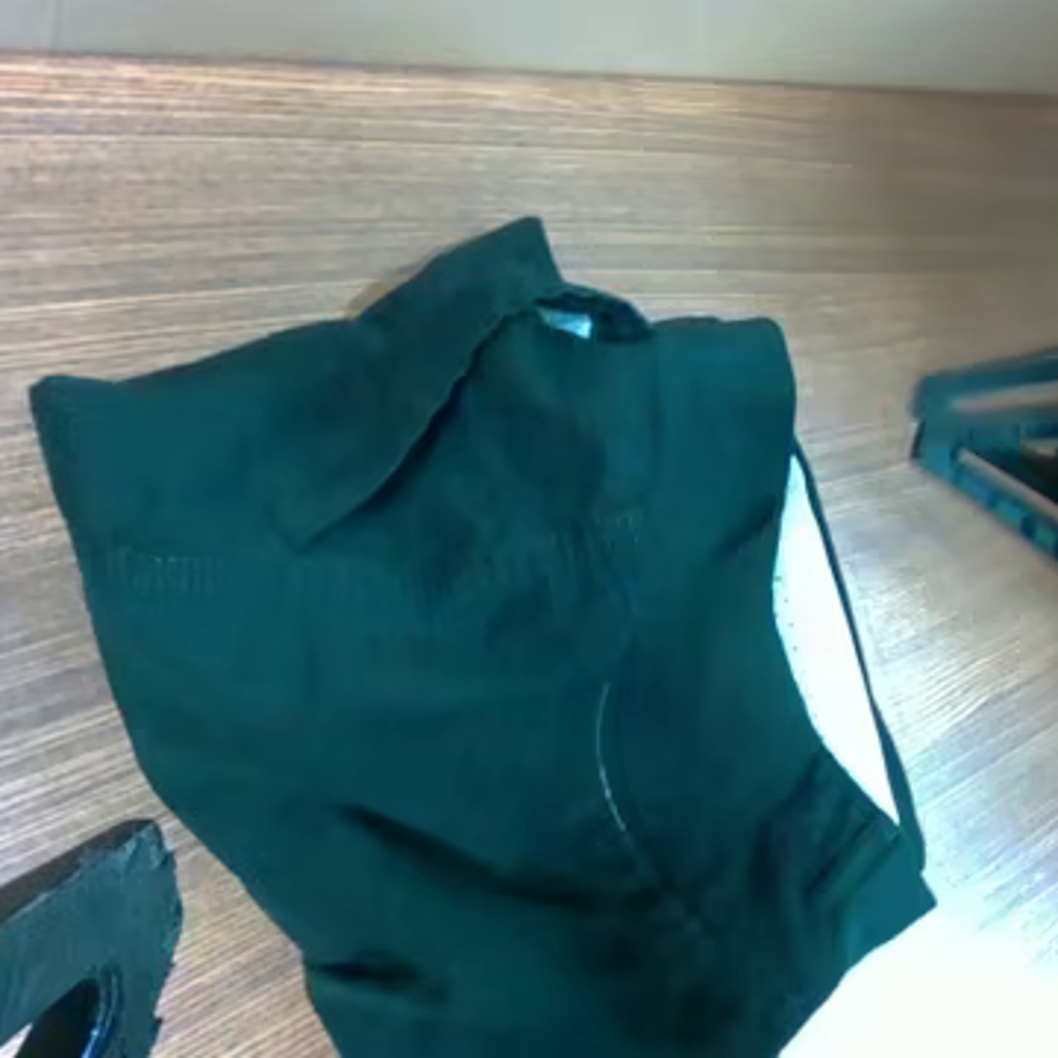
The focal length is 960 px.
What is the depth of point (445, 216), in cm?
42.0
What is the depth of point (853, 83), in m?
0.626
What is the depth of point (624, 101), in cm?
50.3
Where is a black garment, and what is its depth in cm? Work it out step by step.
Pixel: (424, 509)
Edges: (151, 780), (772, 601)
Span in pixels = √((772 − 151)² + (780 − 601)²) = 646 px
True span ≈ 24.9 cm
Distance from the camera = focal length × true span ÷ span in pixels = 960 × 24.9 ÷ 646 = 37.0 cm
